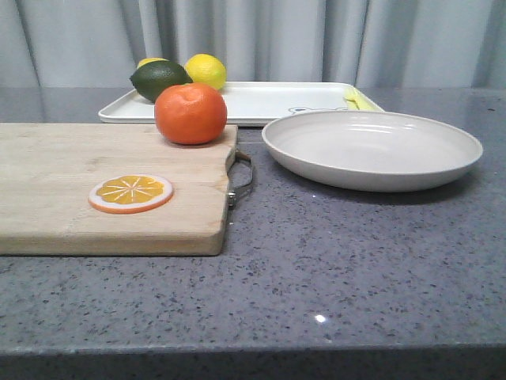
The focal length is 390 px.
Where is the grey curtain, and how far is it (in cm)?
(368, 43), 73.3 cm
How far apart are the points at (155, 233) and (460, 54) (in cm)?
75.2
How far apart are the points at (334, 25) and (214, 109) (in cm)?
50.0
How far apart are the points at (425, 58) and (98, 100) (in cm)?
65.9
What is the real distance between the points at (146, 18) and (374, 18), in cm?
42.0
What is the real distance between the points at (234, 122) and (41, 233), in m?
0.295
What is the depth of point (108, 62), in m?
0.737
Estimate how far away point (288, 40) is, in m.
0.740
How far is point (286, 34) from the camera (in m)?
0.740
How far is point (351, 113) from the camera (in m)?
0.458
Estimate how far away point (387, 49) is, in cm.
76.0
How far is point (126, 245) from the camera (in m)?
0.233
